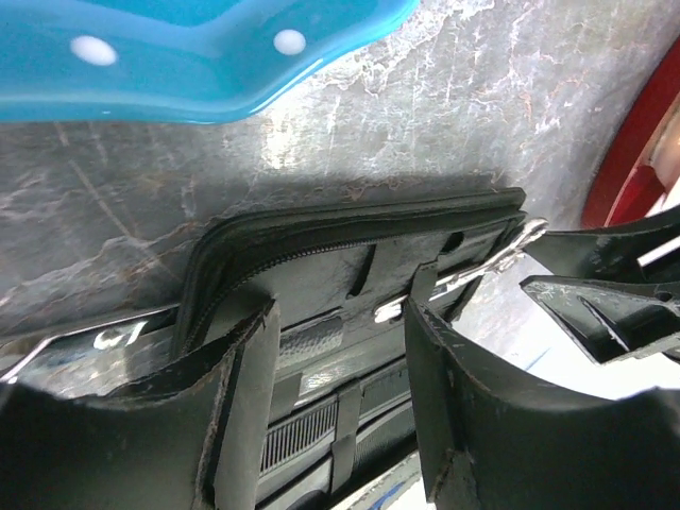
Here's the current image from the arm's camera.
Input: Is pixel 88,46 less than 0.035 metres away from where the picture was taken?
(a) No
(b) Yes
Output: (a)
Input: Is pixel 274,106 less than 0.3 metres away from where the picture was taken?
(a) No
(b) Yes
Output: (b)
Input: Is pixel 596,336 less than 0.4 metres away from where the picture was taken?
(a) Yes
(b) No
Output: (a)
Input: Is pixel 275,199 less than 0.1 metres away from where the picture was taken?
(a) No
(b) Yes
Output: (a)
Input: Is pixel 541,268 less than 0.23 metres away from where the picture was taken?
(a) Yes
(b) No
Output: (b)
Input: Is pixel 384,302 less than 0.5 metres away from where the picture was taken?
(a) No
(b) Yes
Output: (b)
